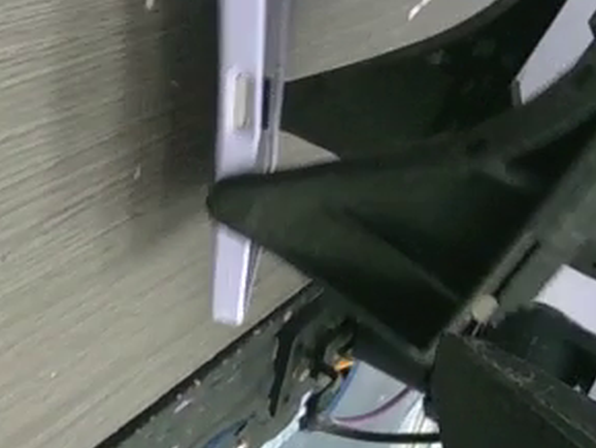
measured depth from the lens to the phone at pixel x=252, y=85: 26 cm
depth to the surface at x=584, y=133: 24 cm
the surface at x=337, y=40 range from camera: 41 cm
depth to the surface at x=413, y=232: 27 cm
